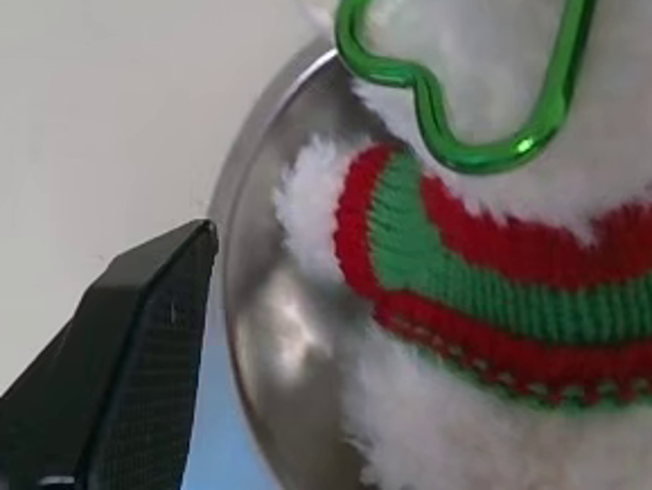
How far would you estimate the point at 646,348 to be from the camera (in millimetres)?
148

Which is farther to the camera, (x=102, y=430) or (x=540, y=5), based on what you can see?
(x=540, y=5)

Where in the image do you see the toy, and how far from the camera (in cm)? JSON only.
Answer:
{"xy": [553, 269], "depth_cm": 15.4}

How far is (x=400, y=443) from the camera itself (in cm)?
17.3

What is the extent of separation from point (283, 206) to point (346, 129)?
0.069 ft

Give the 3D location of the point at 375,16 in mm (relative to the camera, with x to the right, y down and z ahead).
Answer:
(9, -40, 154)

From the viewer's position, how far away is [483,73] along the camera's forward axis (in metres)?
0.14

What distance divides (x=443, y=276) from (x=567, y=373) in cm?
2.8

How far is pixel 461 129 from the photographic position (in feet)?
0.48

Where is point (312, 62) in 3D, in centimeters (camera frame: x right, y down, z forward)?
(-0.3, -3.9, 18.9)

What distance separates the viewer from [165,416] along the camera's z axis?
0.295 ft

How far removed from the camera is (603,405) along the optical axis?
153 mm

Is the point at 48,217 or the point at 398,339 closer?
the point at 398,339

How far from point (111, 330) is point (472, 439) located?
0.10 m

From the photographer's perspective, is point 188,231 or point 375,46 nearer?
point 188,231

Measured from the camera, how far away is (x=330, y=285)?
184 millimetres

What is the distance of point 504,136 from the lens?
142mm
